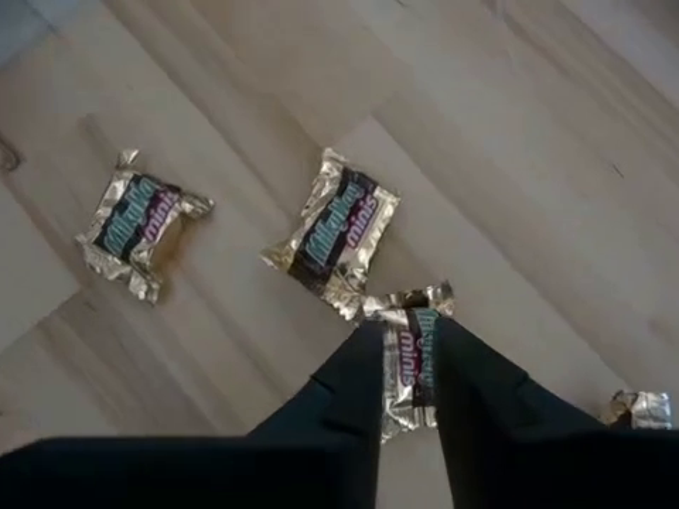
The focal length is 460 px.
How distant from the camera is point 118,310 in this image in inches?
6.32

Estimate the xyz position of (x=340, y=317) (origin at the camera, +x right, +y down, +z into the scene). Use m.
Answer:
(0.000, 0.022, 0.160)

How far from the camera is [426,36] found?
178mm

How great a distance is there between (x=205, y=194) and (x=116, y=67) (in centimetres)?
6.1

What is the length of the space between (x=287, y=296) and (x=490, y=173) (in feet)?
0.283

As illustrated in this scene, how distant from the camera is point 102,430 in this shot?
0.154m

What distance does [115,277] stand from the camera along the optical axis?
15.8 centimetres

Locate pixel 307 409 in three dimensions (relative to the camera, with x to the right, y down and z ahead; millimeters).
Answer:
(-4, 21, 64)

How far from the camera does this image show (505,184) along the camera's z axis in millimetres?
168

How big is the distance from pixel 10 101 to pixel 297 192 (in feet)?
0.368

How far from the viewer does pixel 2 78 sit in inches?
6.84

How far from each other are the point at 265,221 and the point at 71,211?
0.227 ft

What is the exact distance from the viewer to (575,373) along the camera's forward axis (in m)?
0.158

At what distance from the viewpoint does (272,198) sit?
0.167m

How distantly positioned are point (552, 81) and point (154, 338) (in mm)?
175

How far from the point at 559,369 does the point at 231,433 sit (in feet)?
0.376

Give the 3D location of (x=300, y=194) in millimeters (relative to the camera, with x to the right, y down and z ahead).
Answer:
(-14, -22, 167)

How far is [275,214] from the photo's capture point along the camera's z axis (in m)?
0.166

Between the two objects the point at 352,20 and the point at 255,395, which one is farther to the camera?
the point at 352,20
